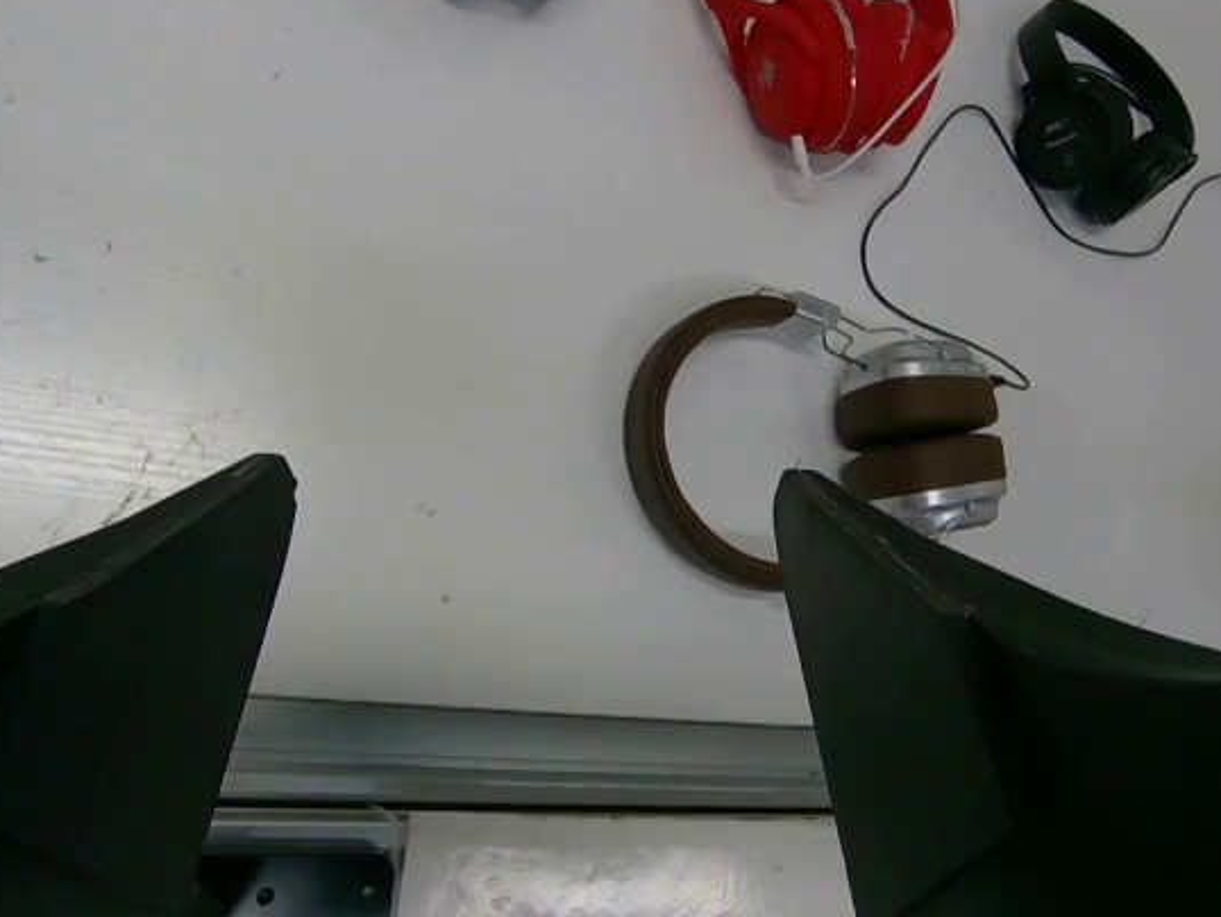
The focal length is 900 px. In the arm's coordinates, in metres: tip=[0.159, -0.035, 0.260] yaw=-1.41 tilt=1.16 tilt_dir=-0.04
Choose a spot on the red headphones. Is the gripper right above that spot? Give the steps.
Red headphones: pixel (834, 66)
Where the gripper would land: (302, 544)
Error right in the picture ≈ 0.241 m
Error up in the picture ≈ 0.248 m
Picture right, in the arm's axes = (cos(yaw), sin(yaw)) = (cos(-1.41), sin(-1.41)) = (0.160, -0.987)
Picture up, in the arm's axes = (-sin(yaw), cos(yaw)) = (0.987, 0.160)
Move = error right × picture right + error up × picture up = 0.241 × (0.160, -0.987) + 0.248 × (0.987, 0.160) = (0.283, -0.198) m
New position = tip + move = (0.159, -0.035) + (0.283, -0.198) = (0.442, -0.233) m
Distance to move = √(0.283² + (-0.198)²) = 0.345 m
Lined up (within 0.02 m)? 0.345 ≥ 0.02, so no
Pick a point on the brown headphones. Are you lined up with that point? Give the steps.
Brown headphones: pixel (915, 400)
Where the gripper would land: (302, 544)
Error right in the picture ≈ 0.285 m
Error up in the picture ≈ 0.075 m
Picture right, in the arm's axes = (cos(yaw), sin(yaw)) = (cos(-1.41), sin(-1.41)) = (0.160, -0.987)
Picture up, in the arm's axes = (-sin(yaw), cos(yaw)) = (0.987, 0.160)
Move = error right × picture right + error up × picture up = 0.285 × (0.160, -0.987) + 0.075 × (0.987, 0.160) = (0.120, -0.269) m
New position = tip + move = (0.159, -0.035) + (0.120, -0.269) = (0.279, -0.304) m
Distance to move = √(0.120² + (-0.269)²) = 0.295 m
Lined up (within 0.02 m)? 0.295 ≥ 0.02, so no
